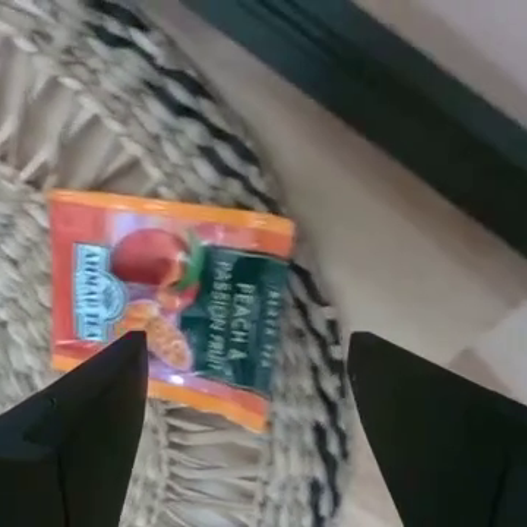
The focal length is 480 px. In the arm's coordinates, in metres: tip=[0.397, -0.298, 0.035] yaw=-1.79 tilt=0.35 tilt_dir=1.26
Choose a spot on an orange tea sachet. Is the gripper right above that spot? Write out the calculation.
Orange tea sachet: pixel (170, 268)
Spot straight below the gripper: (274, 307)
Offset right in the image ≈ -0.030 m
Offset up in the image ≈ 0.010 m
Image right, in the arm's axes = (cos(yaw), sin(yaw)) = (cos(-1.79), sin(-1.79)) = (-0.217, -0.976)
Image up, in the arm's axes = (-sin(yaw), cos(yaw)) = (0.976, -0.217)
Move = offset right · image right + offset up · image up = -0.030 · (-0.217, -0.976) + 0.010 · (0.976, -0.217) = (0.016, 0.027) m
Goal = tip + move = (0.397, -0.298) + (0.016, 0.027) = (0.413, -0.271) m
Distance to move = √(0.016² + 0.027²) = 0.031 m
Lined up (within 0.02 m)? 0.031 ≥ 0.02, so no
